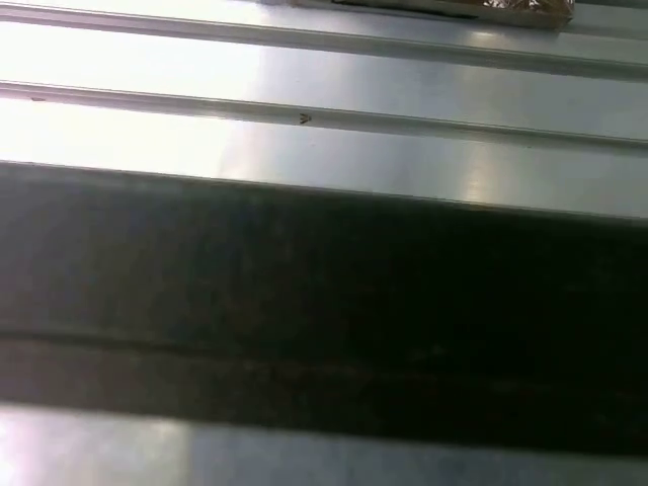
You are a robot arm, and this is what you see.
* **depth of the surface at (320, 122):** 8.0 inches
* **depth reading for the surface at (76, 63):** 7.9 inches
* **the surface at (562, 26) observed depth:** 8.0 inches
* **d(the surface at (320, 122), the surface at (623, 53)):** 6.3 inches
